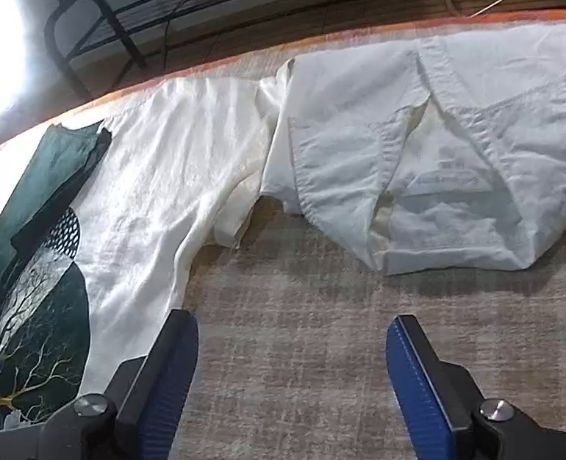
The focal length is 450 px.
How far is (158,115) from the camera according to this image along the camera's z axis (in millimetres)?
510

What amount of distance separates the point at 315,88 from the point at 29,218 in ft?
1.208

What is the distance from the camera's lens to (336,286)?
288 millimetres

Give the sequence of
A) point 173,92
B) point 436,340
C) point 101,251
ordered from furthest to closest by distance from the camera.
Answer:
point 173,92, point 101,251, point 436,340

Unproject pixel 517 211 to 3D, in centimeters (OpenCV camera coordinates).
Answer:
(13.9, -0.9, 24.4)

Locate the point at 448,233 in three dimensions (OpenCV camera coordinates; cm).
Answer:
(9.8, 0.3, 25.8)

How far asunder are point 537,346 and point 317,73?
27.4 centimetres

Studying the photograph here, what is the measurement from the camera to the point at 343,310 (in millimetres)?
276

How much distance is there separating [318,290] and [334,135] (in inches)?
4.42

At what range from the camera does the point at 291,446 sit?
235 mm

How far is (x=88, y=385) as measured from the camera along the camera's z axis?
0.995 feet

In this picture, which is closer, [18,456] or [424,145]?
[18,456]

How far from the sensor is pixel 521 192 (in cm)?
24.3

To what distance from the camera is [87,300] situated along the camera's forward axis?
1.176 feet

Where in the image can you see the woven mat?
[502,391]

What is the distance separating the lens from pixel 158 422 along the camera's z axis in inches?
3.32

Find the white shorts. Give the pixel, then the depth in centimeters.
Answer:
(450, 170), 26.9 centimeters

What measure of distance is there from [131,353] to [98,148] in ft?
0.965

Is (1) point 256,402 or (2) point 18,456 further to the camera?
(1) point 256,402
